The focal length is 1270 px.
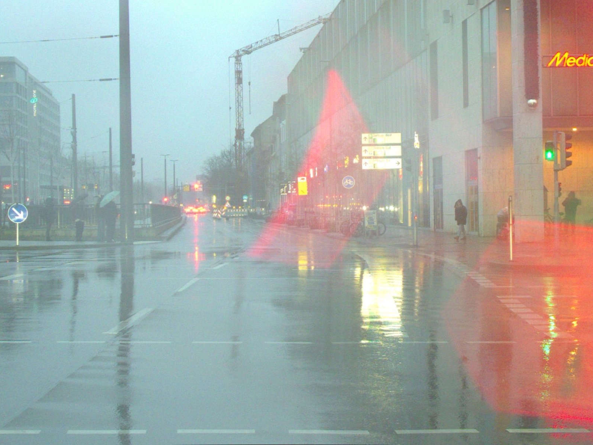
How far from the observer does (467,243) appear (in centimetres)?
5661

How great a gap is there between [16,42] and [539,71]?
18.2m

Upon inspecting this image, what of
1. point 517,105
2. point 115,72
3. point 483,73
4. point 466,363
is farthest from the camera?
point 466,363

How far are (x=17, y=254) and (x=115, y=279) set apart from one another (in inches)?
232

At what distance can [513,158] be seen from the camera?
51060 millimetres

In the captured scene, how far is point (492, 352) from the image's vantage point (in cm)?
5111

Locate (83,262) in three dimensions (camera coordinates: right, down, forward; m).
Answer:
(-6.65, 1.24, 39.57)

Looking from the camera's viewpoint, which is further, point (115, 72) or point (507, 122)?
point (507, 122)

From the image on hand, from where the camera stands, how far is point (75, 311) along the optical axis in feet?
129

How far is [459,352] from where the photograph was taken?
185 feet

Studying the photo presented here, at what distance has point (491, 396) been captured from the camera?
183ft

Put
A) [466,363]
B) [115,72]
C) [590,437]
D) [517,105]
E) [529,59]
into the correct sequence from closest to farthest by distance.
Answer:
1. [590,437]
2. [115,72]
3. [529,59]
4. [517,105]
5. [466,363]

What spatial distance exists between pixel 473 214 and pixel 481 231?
4942 mm

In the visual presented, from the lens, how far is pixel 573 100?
159ft

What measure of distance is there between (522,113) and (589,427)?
135 ft

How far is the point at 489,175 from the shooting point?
5637 cm

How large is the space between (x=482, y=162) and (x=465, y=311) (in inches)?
260

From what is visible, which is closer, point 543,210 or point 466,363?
point 543,210

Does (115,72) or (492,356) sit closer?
(115,72)

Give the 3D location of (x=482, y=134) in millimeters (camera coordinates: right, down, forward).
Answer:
(7742, -3654, 52971)

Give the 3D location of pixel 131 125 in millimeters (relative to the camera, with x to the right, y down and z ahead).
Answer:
(-5916, -3447, 45523)

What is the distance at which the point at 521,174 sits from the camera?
51046 mm

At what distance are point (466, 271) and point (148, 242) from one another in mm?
17805
